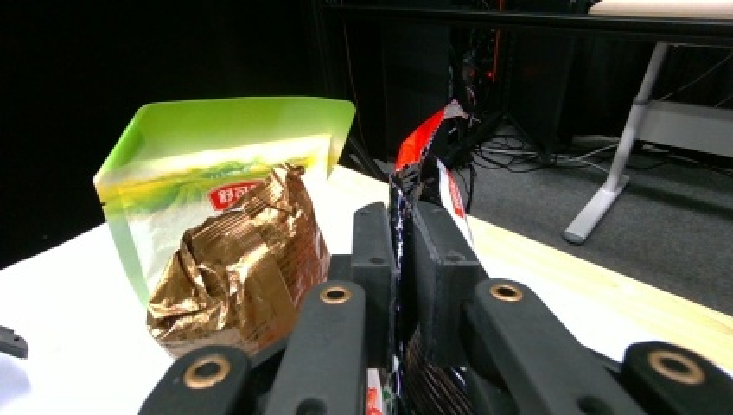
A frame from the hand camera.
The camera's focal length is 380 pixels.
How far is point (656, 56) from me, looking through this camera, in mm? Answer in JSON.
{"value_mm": 1182}
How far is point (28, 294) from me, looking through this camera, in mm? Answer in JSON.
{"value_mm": 387}
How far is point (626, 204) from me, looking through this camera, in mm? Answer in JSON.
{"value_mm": 1458}
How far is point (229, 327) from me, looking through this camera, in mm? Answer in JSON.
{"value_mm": 147}
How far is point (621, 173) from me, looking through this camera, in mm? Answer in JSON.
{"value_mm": 1437}
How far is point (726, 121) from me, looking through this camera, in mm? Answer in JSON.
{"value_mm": 1200}
